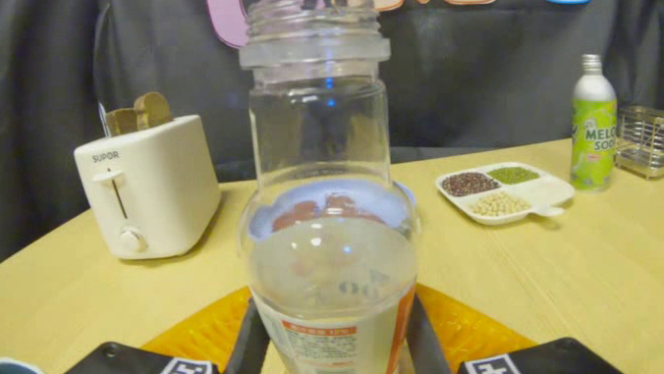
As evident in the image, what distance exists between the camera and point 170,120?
40.9 centimetres

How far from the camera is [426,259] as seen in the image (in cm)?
26.8

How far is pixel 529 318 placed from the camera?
0.563 ft

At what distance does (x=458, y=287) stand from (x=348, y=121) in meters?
0.203

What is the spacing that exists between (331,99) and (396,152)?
63.9cm

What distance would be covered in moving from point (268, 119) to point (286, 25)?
2.9 cm

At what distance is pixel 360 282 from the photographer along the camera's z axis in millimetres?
87

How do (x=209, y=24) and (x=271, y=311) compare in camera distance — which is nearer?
(x=271, y=311)

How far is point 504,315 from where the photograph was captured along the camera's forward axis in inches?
7.17

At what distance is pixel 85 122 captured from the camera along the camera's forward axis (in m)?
0.667

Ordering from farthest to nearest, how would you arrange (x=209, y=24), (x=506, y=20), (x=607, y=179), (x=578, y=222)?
(x=209, y=24), (x=506, y=20), (x=607, y=179), (x=578, y=222)

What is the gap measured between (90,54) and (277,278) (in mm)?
999

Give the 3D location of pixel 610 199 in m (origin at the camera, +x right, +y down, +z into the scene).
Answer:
(0.352, 0.030, 0.294)

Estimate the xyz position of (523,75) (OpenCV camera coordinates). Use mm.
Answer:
(424, -276, 581)

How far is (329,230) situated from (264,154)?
0.030 meters

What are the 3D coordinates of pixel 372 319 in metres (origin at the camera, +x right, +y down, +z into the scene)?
(0.012, 0.048, 0.093)

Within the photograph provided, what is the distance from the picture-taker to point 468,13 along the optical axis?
1.810 feet

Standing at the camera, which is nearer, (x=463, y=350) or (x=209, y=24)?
(x=463, y=350)

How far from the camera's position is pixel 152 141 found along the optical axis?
0.282 metres

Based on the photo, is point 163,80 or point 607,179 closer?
point 607,179

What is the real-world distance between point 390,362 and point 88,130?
91.9 centimetres

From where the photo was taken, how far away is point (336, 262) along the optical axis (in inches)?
3.40

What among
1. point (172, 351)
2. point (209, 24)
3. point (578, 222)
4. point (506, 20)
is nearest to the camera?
point (172, 351)
